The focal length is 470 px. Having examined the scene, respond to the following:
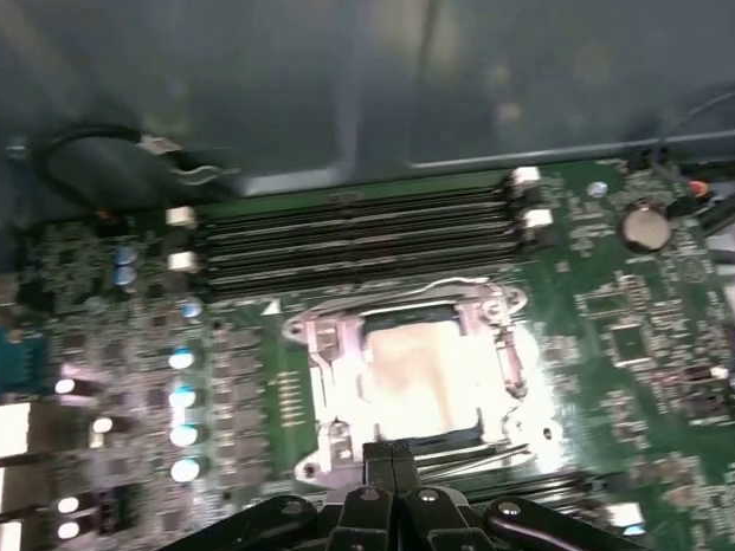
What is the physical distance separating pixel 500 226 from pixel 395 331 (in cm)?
6.8

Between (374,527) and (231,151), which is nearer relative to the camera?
(374,527)

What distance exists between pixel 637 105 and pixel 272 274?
0.167 metres

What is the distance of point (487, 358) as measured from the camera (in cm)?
18.8

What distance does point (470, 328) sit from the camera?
0.627 feet

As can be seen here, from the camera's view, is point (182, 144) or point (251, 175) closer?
point (182, 144)

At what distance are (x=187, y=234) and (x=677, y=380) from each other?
0.211 meters

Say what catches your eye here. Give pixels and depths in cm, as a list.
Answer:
- green motherboard (129, 284): 19.3 cm
- cpu cover (328, 344): 18.9 cm

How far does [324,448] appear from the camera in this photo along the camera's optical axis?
0.586 feet

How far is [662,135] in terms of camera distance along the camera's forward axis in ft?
0.717

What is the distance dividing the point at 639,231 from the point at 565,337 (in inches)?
2.37

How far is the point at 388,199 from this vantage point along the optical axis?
0.696 ft

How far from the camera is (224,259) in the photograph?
201mm

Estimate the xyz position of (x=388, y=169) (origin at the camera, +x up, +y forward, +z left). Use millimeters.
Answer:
(47, 211, -9)

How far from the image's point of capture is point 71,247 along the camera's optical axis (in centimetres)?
20.2

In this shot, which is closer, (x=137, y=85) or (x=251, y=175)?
(x=137, y=85)

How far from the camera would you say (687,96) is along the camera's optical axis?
192mm

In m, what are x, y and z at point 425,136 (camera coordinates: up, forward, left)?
(0.057, 0.192, -0.024)
